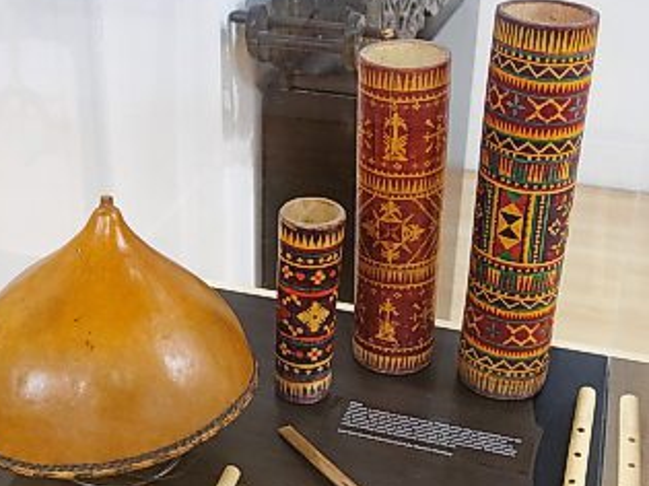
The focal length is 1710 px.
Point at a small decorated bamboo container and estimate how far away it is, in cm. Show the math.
Location: (308, 297)
Endpoints: (301, 402), (314, 198)
Size in the image = sqrt((314 - 301)^2 + (402 - 198)^2) = 204 px
Physical size ≈ 21.5 cm
Distance = focal length * physical size / size in the image = 1710 * 21.5 / 204 = 180.2 cm
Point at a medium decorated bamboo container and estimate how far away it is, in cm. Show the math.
Location: (526, 190)
Endpoints: (497, 396), (551, 1)
Size in the image = sqrt((551 - 497)^2 + (396 - 1)^2) = 399 px
Physical size ≈ 41.4 cm
Distance = focal length * physical size / size in the image = 1710 * 41.4 / 399 = 177.4 cm
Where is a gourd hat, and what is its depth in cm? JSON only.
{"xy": [99, 363], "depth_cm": 158.3}
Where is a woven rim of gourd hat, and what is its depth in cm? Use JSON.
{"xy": [110, 464], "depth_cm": 158.9}
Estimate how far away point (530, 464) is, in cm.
177.5
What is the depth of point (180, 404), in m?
1.615
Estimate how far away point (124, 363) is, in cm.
158.9
